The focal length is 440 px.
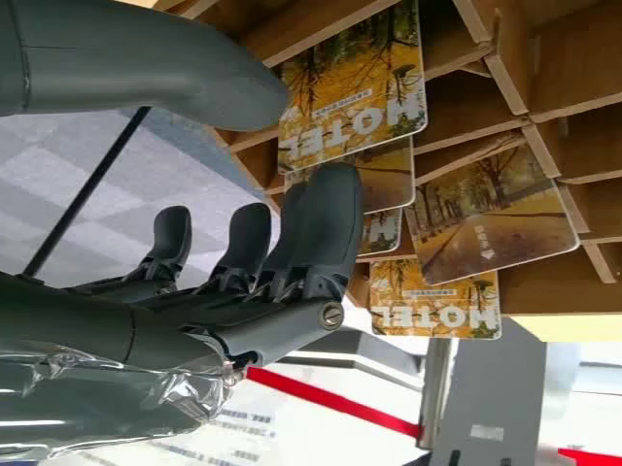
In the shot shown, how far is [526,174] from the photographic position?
0.17 metres

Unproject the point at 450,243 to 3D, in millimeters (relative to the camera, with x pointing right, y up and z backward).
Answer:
(58, -4, -184)

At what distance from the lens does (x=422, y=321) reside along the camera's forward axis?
0.22 metres

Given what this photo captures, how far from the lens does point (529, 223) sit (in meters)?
0.17

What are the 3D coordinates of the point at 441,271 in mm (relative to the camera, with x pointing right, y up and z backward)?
(54, -16, -185)

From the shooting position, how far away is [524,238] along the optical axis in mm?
165

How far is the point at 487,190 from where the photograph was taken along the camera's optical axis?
0.18 meters

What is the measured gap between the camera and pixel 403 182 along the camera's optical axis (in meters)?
0.16

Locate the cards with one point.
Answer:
(354, 73)

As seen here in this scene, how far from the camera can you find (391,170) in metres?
0.16

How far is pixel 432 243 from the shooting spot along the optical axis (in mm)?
190
